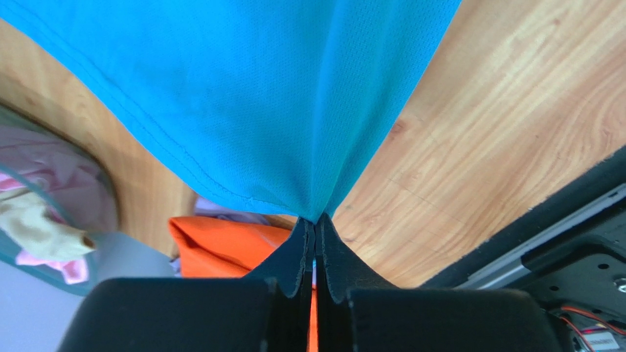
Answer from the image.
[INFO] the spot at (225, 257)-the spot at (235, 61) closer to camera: the spot at (235, 61)
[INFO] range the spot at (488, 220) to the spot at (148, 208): 364 millimeters
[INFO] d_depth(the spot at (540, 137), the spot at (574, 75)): 26 millimeters
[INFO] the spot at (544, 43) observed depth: 161 millimeters
